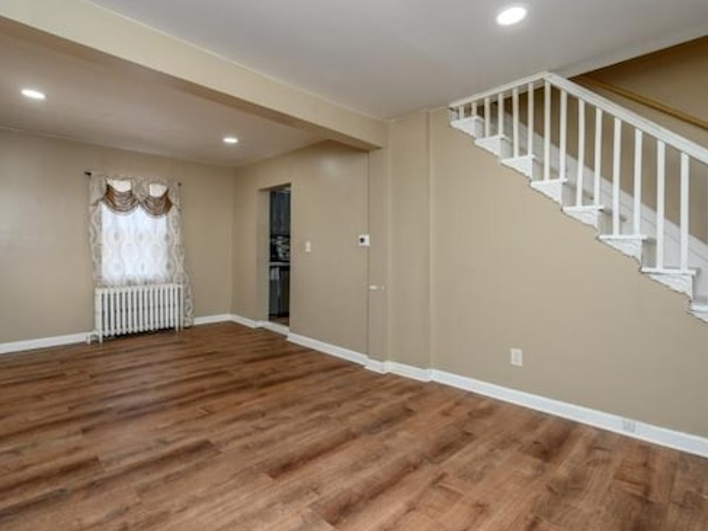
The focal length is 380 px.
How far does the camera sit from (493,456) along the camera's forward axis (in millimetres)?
2375

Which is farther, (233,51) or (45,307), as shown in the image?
(45,307)

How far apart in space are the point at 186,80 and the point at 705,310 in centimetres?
355

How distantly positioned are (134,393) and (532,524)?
3018 mm

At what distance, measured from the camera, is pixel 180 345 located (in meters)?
4.73

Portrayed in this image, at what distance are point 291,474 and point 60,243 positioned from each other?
442 cm

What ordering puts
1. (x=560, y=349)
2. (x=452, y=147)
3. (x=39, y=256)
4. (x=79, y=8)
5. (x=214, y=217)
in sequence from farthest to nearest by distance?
1. (x=214, y=217)
2. (x=39, y=256)
3. (x=452, y=147)
4. (x=560, y=349)
5. (x=79, y=8)

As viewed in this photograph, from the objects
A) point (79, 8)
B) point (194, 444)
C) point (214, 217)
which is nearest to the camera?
point (79, 8)

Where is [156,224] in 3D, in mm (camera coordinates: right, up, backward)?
(-2887, 601, -5356)

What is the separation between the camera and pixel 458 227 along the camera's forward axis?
351 centimetres

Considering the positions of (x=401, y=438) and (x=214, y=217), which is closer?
(x=401, y=438)

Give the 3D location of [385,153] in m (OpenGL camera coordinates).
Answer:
(0.33, 1.18, -3.93)

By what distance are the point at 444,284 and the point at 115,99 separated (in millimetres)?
3468

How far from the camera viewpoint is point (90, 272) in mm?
4838

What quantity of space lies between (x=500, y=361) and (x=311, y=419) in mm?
1656

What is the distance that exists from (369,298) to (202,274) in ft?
10.5

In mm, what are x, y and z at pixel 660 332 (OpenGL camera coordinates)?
(1982, -427, -2574)

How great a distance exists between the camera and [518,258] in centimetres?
317

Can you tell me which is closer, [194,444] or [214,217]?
[194,444]

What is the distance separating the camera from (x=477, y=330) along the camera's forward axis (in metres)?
3.43

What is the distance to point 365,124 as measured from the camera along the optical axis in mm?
3710

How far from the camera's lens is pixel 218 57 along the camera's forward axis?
2.54 meters

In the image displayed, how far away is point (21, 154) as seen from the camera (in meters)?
4.25
